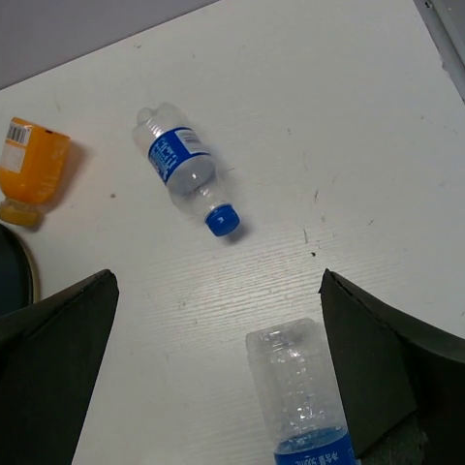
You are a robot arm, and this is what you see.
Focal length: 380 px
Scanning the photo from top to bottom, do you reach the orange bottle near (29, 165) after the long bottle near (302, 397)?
no

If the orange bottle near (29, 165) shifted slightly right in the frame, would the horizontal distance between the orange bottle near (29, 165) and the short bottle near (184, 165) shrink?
yes

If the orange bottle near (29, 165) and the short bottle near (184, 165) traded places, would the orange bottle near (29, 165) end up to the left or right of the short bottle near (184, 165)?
right

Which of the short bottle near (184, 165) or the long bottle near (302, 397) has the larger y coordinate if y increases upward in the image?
the short bottle

